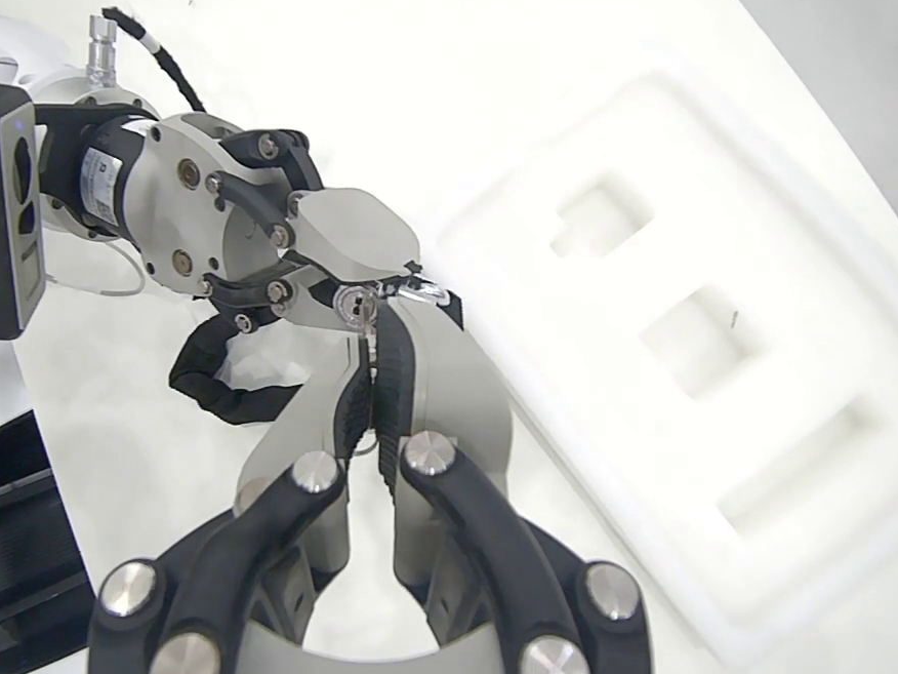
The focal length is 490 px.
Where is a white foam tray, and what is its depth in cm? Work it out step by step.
Pixel: (702, 337)
Opposite edges: (548, 144), (890, 557)
Size in pixels = sqrt((890 - 548)**2 + (557 - 144)**2) = 536 px
True size ~ 28.8 cm
Distance from the camera = focal length * true size / size in pixels = 490 * 28.8 / 536 = 26.3 cm
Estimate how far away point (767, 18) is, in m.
0.90
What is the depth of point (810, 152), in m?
0.28
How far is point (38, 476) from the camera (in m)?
0.71
